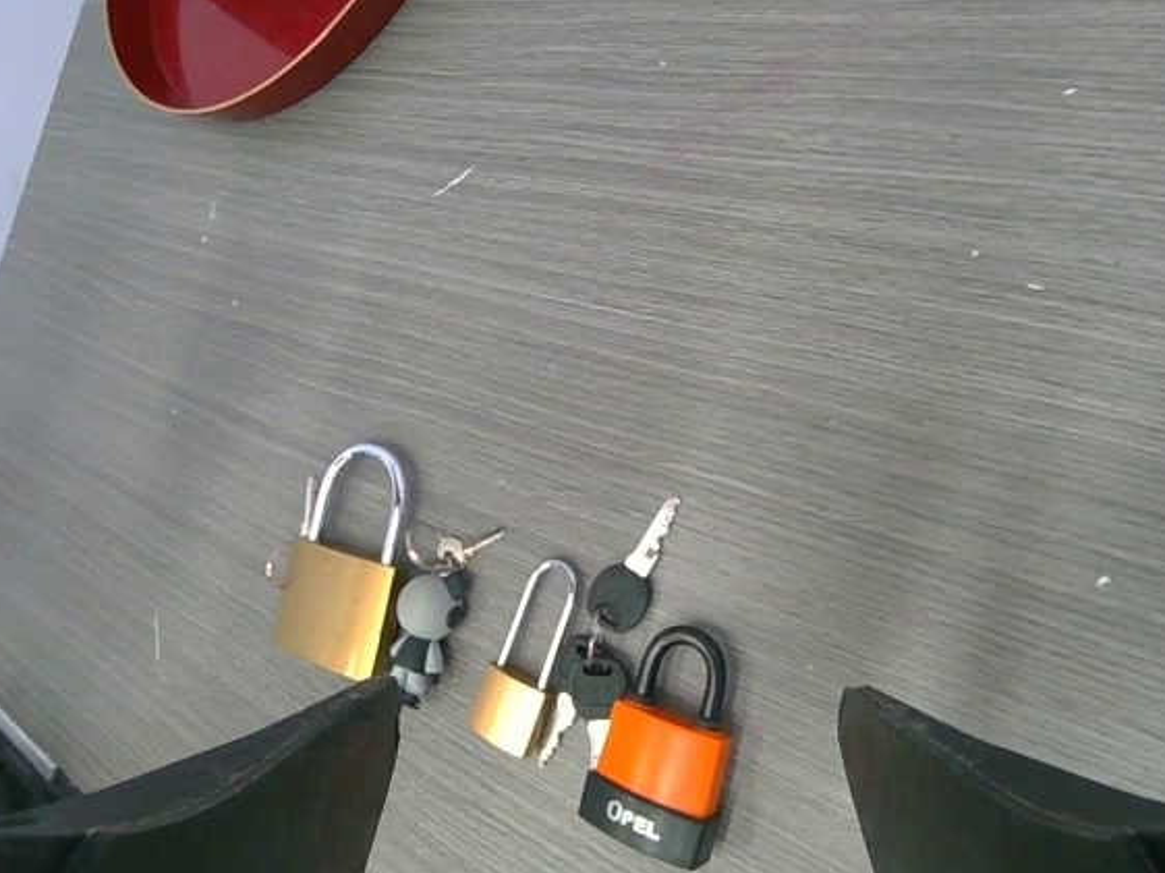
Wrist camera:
Input: longest dimension the orange padlock near (656,784)
I need it in centimeters. Reply in plain English.
Output: It comes to about 7.6 centimetres.
Input: What would you say the width of the orange padlock near (656,784) is? I need it in centimeters. Reply in plain English.
Output: Around 4.1 centimetres across.
Input: Estimate the camera's range to the red plate. I need it in centimeters. Reply in plain English.
Output: The depth is 41.5 centimetres.
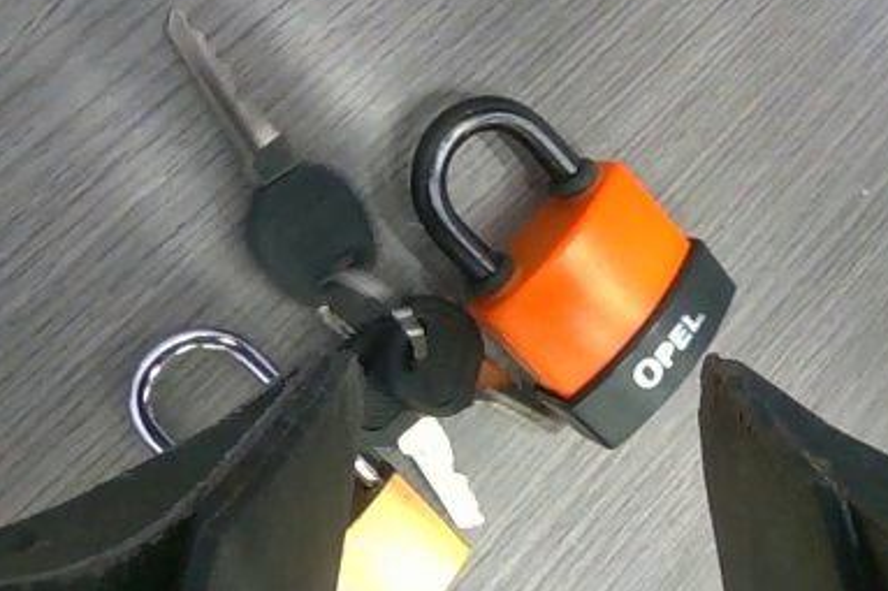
Input: Estimate the camera's range to the thin key near (309,230). I need it in centimeters. Reply in plain English.
Output: The depth is 15.7 centimetres.
